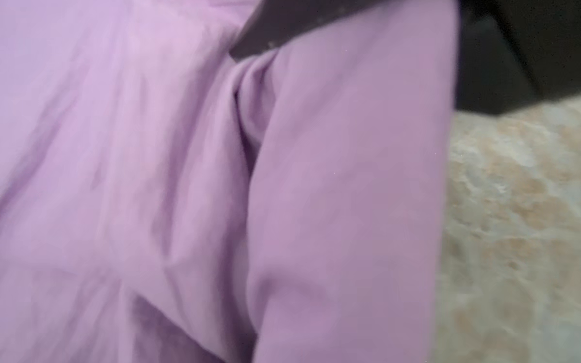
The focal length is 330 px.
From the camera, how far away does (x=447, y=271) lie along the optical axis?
0.359 ft

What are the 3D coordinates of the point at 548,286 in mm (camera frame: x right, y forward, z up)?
(81, 104, -30)

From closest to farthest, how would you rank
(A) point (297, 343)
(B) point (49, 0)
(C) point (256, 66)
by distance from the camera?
(A) point (297, 343), (C) point (256, 66), (B) point (49, 0)

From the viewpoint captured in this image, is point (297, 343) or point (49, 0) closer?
point (297, 343)

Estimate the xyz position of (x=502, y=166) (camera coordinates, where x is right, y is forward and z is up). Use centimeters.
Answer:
(7.8, 12.0, 0.5)

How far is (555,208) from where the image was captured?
112 millimetres

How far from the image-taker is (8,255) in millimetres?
111

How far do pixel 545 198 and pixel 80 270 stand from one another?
0.515 ft

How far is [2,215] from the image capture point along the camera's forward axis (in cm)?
11.8

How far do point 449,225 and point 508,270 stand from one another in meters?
0.02

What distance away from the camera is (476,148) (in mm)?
124

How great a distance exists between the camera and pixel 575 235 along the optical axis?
0.354ft

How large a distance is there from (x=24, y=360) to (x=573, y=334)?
16.2cm

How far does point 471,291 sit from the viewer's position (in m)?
0.11

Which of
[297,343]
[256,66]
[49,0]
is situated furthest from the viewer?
[49,0]

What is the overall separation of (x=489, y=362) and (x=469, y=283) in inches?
0.82

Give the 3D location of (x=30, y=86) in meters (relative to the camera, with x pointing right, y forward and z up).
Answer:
(-0.119, 0.146, 0.041)

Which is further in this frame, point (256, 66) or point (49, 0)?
point (49, 0)

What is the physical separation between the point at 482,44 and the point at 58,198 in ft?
0.44

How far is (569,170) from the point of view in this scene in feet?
0.38

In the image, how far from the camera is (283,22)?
6.8 centimetres

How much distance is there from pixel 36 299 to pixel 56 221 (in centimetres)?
2.3
